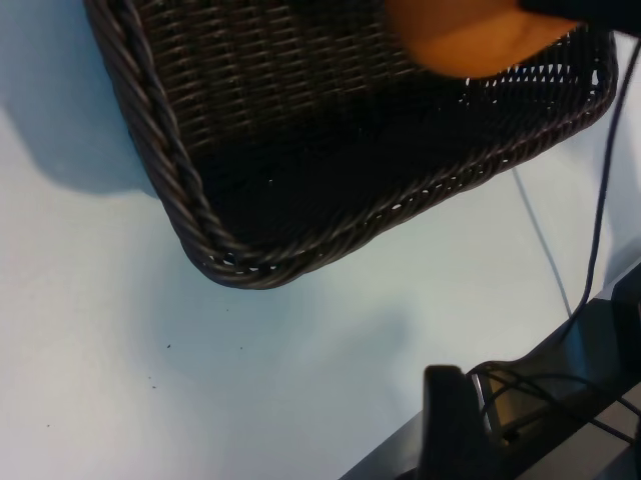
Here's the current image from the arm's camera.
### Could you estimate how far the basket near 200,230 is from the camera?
18.8 cm.

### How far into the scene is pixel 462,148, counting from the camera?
26.8 cm.

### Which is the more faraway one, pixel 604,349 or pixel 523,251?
Pixel 604,349.

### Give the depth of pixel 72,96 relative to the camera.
22.7 cm.

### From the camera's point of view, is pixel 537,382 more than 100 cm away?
Nope.

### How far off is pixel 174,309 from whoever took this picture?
26.6 cm.

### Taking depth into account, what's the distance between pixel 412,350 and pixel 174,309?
18.5 cm.

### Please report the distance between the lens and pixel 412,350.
37.7 cm.

